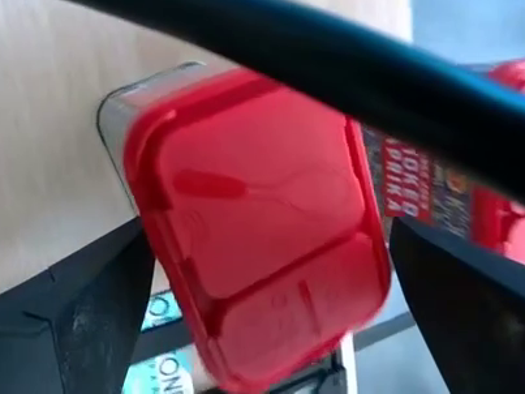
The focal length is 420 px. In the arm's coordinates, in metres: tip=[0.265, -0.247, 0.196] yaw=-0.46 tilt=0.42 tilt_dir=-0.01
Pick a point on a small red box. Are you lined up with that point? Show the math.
Small red box: pixel (254, 231)
Going straight down, the gripper lands at: (276, 232)
Gap right in the picture ≈ -0.012 m
Gap up in the picture ≈ 0.007 m
Picture right, in the arm's axes = (cos(yaw), sin(yaw)) = (cos(-0.46), sin(-0.46)) = (0.896, -0.444)
Picture up, in the arm's axes = (-sin(yaw), cos(yaw)) = (0.444, 0.896)
Move = gap right × picture right + gap up × picture up = -0.012 × (0.896, -0.444) + 0.007 × (0.444, 0.896) = (-0.008, 0.012) m
Goal = tip + move = (0.265, -0.247) + (-0.008, 0.012) = (0.257, -0.235) m
Length of the move = √((-0.008)² + 0.012²) = 0.014 m
Lined up (within 0.02 m)? 0.014 < 0.02, so yes
